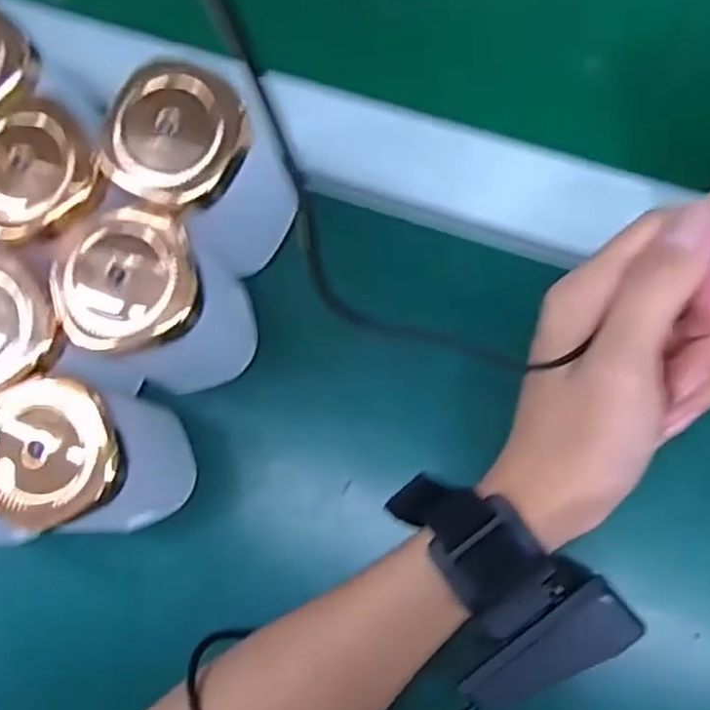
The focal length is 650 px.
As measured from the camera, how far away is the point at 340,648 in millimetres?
229

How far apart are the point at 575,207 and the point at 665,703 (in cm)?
23.7

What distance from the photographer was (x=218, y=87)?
0.879ft

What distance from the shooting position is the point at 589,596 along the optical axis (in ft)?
0.74

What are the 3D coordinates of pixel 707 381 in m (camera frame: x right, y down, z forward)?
(0.129, 0.012, 0.230)

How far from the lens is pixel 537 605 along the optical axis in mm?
230

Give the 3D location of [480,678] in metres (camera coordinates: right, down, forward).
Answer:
(0.049, 0.125, 0.229)

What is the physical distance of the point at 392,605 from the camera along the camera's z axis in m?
0.23

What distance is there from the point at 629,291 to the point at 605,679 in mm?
201

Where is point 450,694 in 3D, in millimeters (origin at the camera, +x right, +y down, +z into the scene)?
(39, 140, 243)

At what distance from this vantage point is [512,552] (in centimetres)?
21.9

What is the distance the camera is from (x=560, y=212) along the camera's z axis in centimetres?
30.0

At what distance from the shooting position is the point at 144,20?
551mm

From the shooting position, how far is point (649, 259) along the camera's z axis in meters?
0.21
